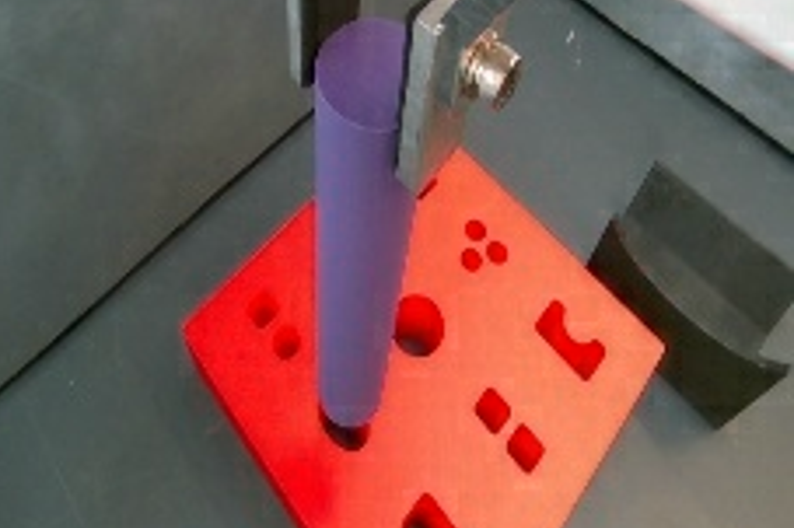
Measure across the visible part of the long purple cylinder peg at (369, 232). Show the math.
Real size ≈ 3.0 cm
Edge pixels: (316, 232), (407, 232)
Size in pixels = 407 - 316 = 91 px
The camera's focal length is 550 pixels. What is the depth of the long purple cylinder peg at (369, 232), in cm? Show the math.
Distance from the camera = focal length × real size / size in pixels = 550 × 3.0 / 91 = 18.1 cm
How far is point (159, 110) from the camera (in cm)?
44.0
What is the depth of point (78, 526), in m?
0.356
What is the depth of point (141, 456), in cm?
37.6
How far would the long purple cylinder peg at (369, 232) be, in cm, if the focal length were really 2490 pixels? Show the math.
Distance from the camera = focal length × real size / size in pixels = 2490 × 3.0 / 91 = 82.1 cm
